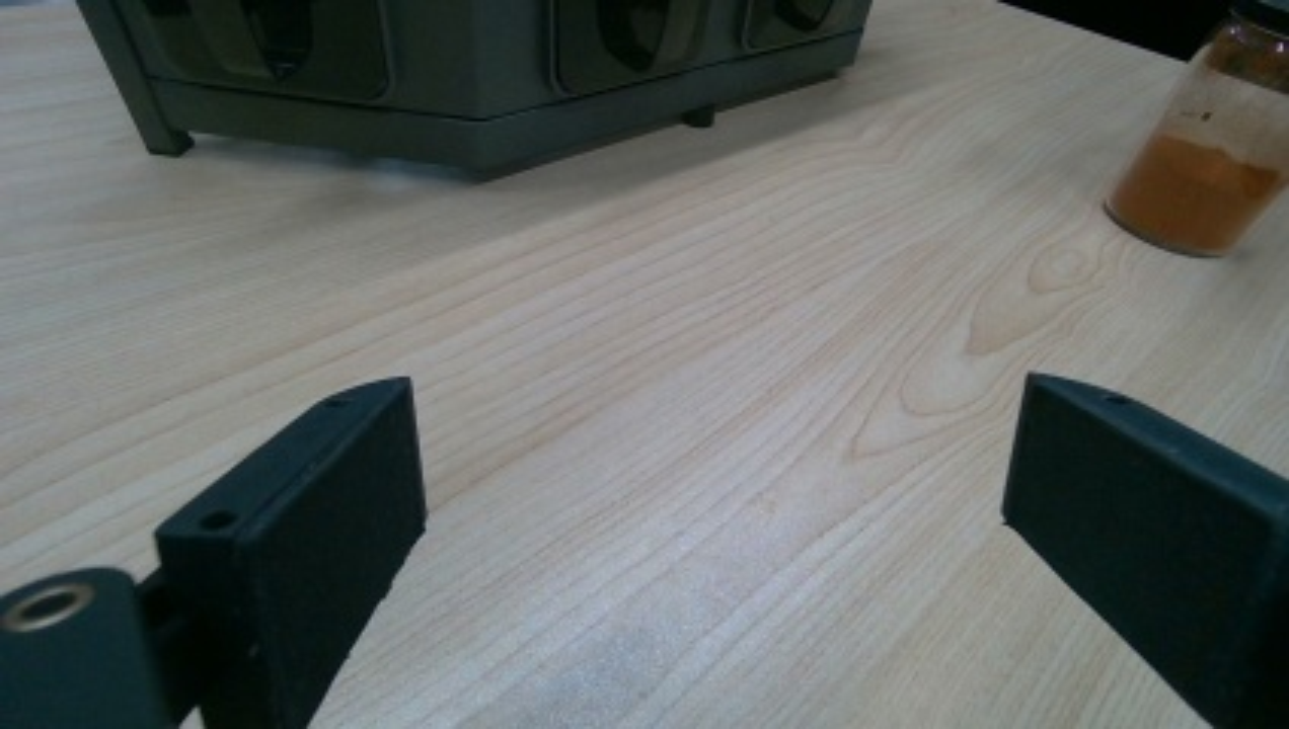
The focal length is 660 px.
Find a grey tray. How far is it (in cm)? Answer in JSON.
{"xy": [490, 68], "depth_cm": 23.5}
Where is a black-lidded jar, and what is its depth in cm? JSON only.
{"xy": [1217, 144], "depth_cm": 26.1}
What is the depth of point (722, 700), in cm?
13.6
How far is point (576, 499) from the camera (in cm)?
16.8
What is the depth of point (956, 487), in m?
0.183
